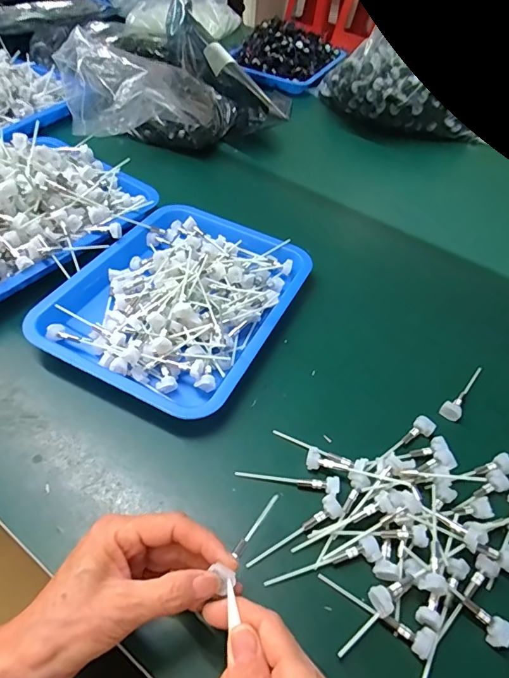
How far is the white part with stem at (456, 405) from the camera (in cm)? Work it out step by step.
Opposite edges: (482, 369), (438, 414)
True size ≈ 6.6 cm
Size in the image = √((482 − 438)² + (414 − 369)²) = 63 px
Focal length ≈ 430 px
Depth = focal length × true size / size in the image = 430 × 6.6 / 63 = 45.0 cm
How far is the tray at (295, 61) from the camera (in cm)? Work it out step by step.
Opposite edges: (257, 25), (317, 84)
True size ≈ 19.5 cm
Size in the image = √((317 − 257)² + (84 − 25)²) = 84 px
Depth = focal length × true size / size in the image = 430 × 19.5 / 84 = 99.8 cm
